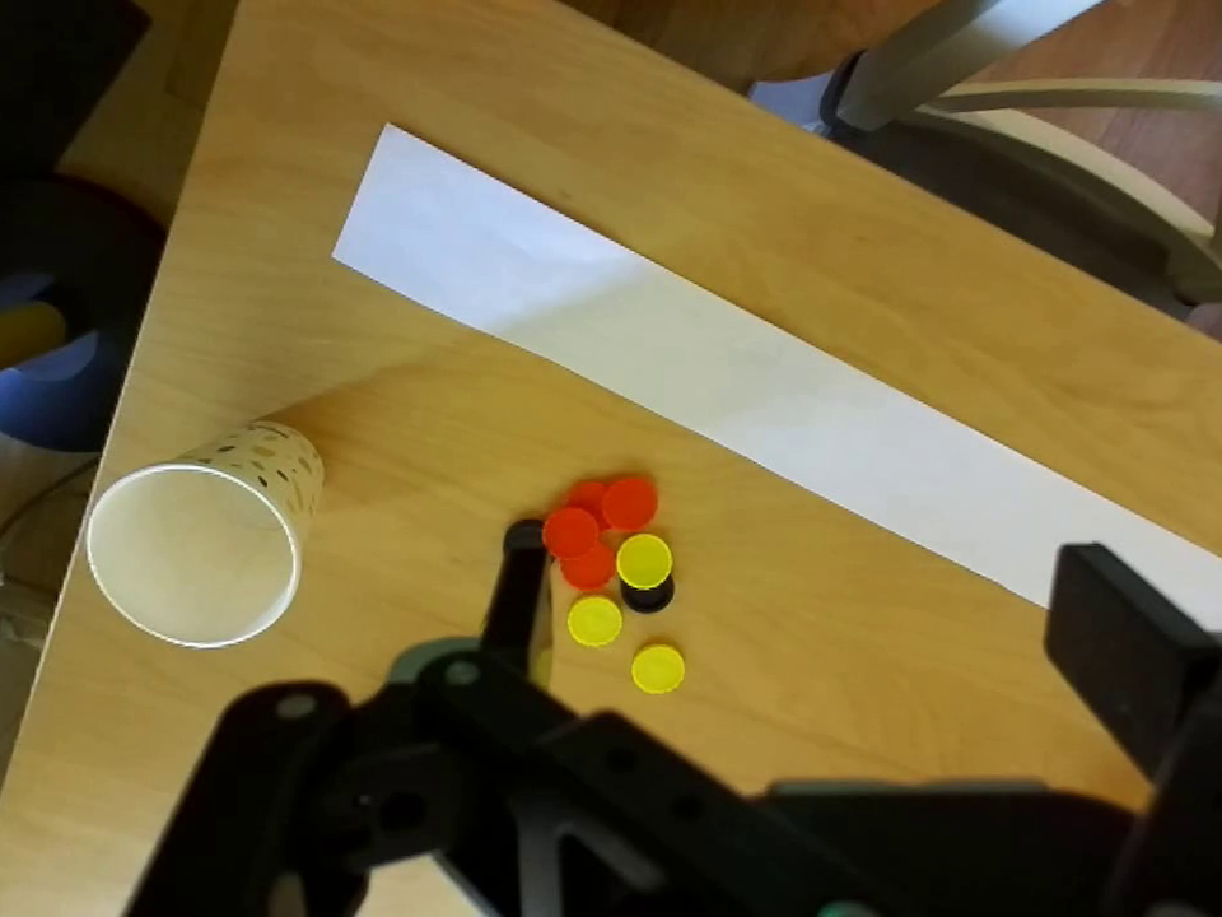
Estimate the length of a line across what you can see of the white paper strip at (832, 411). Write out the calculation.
True span ≈ 7.2 cm
Edge pixels: (796, 483), (855, 369)
Span in pixels = sqrt((855 - 796)^2 + (483 - 369)^2) = 128 px
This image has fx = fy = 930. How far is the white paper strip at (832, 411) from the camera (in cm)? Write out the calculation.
Distance from the camera = focal length * true span / span in pixels = 930 * 7.2 / 128 = 52.3 cm
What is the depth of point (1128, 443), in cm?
54.6
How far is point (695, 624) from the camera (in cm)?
56.1
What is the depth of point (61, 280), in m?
1.146
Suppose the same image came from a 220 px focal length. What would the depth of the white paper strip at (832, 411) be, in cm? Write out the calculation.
Distance from the camera = focal length * true span / span in pixels = 220 * 7.2 / 128 = 12.4 cm
